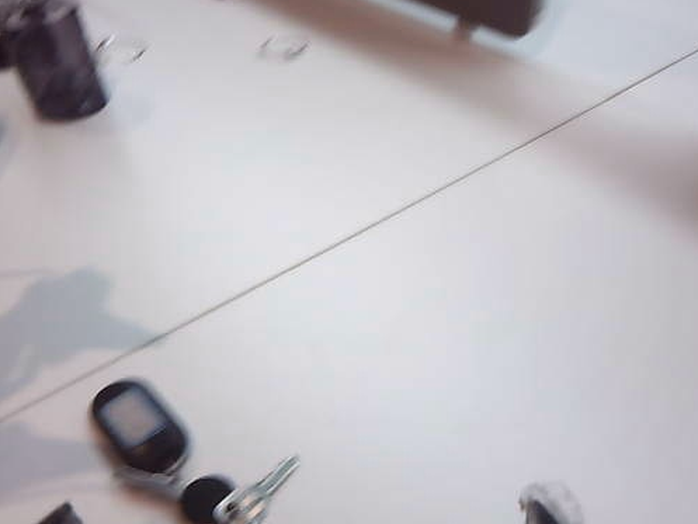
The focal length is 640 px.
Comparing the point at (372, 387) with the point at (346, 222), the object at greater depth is the point at (346, 222).
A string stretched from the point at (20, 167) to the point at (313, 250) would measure 298 mm.
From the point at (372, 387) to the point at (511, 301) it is 115 mm.
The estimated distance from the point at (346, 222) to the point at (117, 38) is 473 mm.
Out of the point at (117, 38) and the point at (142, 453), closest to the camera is the point at (142, 453).
